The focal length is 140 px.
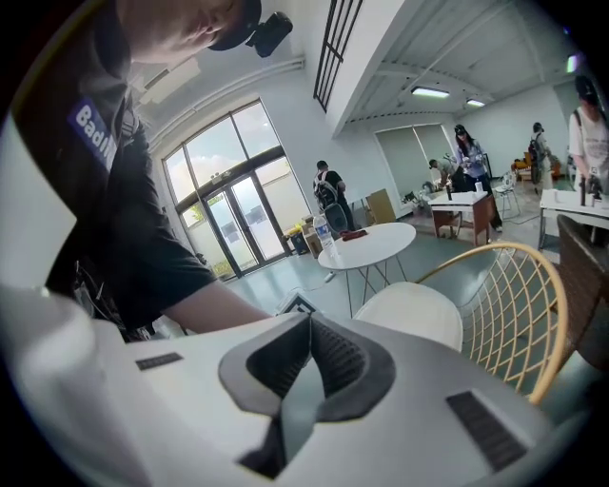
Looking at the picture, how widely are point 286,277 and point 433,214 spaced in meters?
2.46

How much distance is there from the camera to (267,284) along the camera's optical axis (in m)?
2.58

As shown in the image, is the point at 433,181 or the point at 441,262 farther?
the point at 433,181

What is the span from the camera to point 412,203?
3.47 meters

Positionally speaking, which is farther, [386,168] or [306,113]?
[386,168]

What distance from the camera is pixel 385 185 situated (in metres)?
3.34

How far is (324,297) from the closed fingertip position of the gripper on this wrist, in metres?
1.63

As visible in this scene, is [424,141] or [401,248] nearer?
[401,248]

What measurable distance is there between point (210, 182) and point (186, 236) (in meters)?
1.63

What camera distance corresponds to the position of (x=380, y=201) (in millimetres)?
3232

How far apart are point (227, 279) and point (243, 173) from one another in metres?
2.84

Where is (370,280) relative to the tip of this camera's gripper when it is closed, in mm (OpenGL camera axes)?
(716, -370, -1422)

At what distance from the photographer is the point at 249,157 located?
3.13 m

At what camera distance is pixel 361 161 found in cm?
317.2

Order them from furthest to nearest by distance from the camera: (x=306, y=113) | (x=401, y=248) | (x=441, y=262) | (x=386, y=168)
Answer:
(x=386, y=168) → (x=306, y=113) → (x=441, y=262) → (x=401, y=248)

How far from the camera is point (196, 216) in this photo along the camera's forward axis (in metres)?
3.26

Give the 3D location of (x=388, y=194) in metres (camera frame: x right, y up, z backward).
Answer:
(2.118, 1.272, -3.390)

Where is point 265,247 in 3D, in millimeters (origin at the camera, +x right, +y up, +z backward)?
(-1094, -129, -3649)

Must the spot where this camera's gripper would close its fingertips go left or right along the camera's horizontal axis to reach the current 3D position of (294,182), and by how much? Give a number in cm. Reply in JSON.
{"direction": "left", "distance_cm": 33.1}

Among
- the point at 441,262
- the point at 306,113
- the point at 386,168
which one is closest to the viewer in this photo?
the point at 441,262

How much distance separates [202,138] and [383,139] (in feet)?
16.32

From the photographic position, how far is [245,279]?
133.09 inches

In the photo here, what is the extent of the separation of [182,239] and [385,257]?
4469 mm

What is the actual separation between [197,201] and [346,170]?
3.90 metres

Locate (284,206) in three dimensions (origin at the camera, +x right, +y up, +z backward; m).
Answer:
(-0.576, 0.900, -3.506)

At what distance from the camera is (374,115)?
9.081 feet

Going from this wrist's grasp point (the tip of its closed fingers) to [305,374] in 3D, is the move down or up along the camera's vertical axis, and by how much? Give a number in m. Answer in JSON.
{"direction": "down", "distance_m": 0.904}
